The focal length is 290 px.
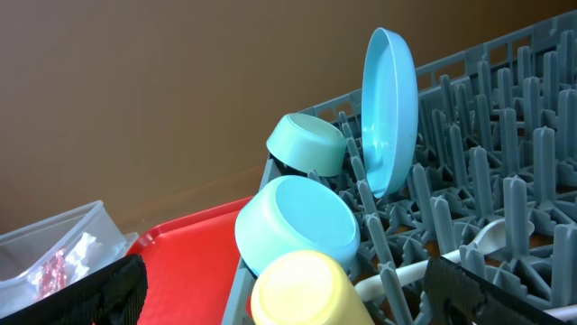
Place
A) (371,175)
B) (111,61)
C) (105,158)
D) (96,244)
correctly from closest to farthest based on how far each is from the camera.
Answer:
(371,175)
(96,244)
(111,61)
(105,158)

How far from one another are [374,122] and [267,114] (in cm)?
26.7

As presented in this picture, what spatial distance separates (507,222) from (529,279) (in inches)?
1.84

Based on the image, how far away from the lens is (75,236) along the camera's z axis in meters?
0.462

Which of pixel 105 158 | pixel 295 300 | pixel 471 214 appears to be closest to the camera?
pixel 295 300

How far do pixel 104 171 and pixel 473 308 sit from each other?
0.798 m

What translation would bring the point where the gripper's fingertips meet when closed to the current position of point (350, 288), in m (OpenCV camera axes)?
(0.035, 0.033, 0.062)

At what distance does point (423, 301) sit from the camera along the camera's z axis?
0.231m

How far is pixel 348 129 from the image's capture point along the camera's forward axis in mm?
479

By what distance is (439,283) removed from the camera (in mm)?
86

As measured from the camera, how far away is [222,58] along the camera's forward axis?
0.577 m

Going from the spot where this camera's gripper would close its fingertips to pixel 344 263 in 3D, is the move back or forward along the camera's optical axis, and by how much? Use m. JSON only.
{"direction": "forward", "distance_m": 0.141}

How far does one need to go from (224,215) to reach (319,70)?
0.333 meters

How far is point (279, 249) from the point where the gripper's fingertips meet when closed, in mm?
139

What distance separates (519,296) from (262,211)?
209 mm

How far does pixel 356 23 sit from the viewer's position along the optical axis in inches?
21.24

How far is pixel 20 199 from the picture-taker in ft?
2.465

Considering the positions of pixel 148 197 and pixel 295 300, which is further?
pixel 148 197

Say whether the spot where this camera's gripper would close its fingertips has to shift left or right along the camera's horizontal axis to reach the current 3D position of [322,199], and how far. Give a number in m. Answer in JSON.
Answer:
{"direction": "right", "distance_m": 0.035}

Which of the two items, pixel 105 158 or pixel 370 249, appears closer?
pixel 370 249

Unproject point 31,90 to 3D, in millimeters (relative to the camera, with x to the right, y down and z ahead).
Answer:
(-546, -152, 620)

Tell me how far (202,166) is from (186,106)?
0.471ft

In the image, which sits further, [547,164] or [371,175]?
[371,175]

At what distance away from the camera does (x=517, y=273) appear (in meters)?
0.239

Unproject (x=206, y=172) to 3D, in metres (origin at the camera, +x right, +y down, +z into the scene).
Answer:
(-0.187, 0.026, 0.693)

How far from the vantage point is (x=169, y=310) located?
0.373 meters

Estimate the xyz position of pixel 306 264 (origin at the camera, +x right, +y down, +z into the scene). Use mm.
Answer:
(12, 61, 173)
